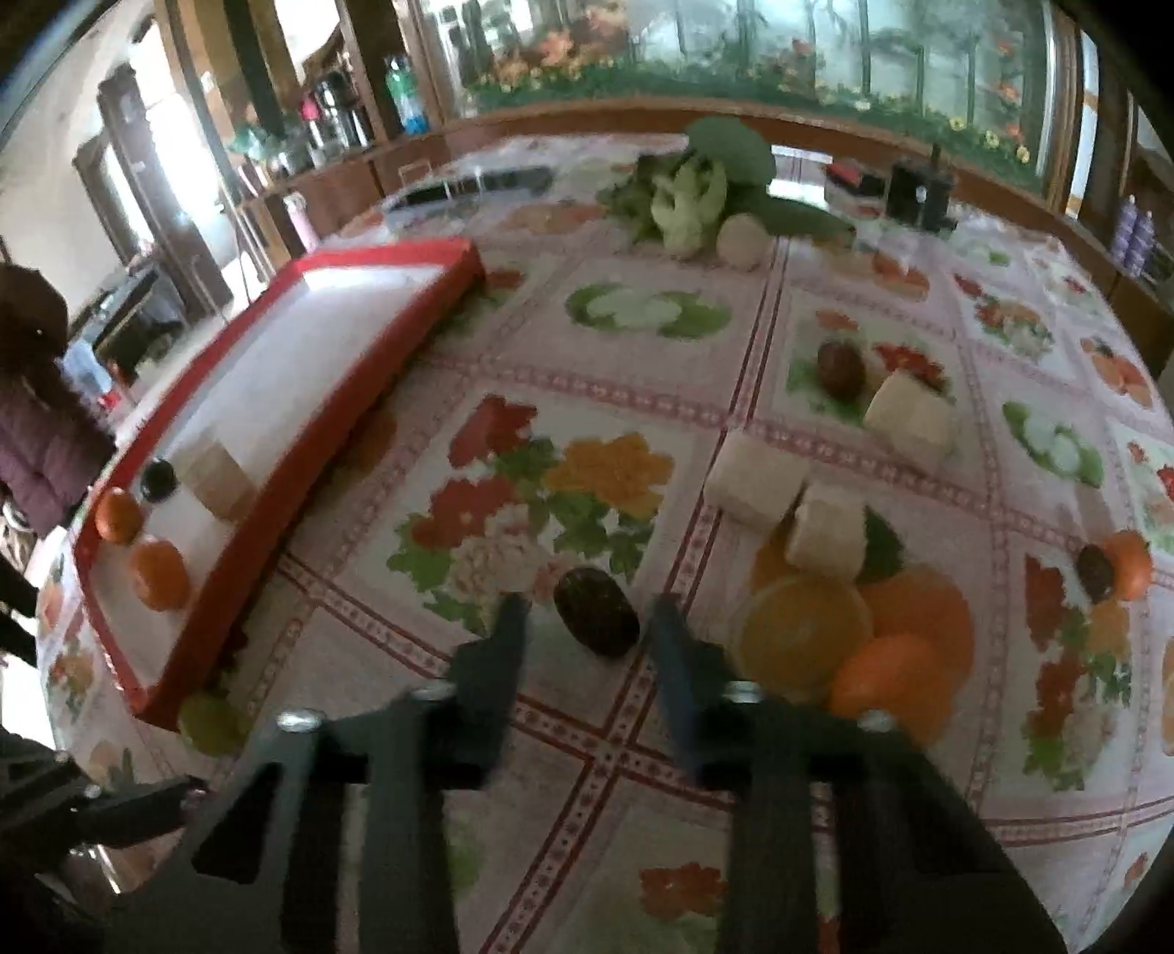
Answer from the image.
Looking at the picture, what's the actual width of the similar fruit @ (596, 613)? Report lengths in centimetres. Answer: Looks like 1.8 centimetres.
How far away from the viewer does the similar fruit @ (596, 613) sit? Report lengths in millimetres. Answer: It's 118 millimetres away.
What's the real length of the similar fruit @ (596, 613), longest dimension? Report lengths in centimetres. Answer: around 2.9 centimetres
